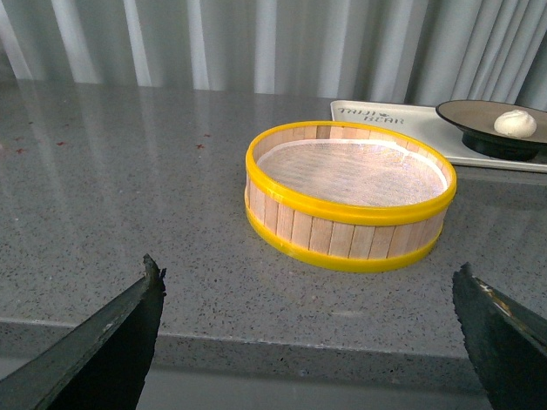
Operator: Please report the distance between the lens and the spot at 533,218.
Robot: 0.407 meters, roughly.
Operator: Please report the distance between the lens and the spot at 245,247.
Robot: 0.334 meters, roughly.
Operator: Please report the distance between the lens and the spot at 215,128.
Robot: 0.616 meters, roughly.
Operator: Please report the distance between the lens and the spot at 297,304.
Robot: 0.277 meters, roughly.
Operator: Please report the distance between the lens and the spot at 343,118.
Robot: 0.693 meters, roughly.
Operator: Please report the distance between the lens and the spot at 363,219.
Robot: 0.281 meters, roughly.
